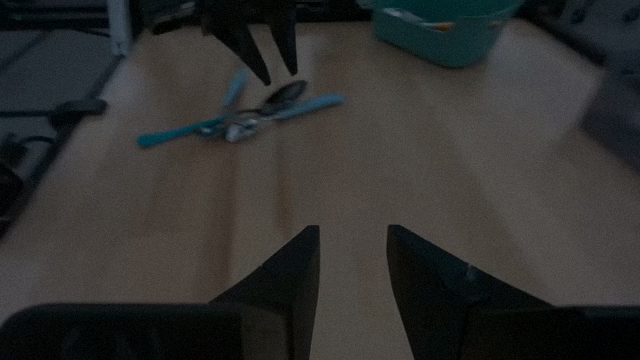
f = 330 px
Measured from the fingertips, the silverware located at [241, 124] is 28.6 centimeters away.
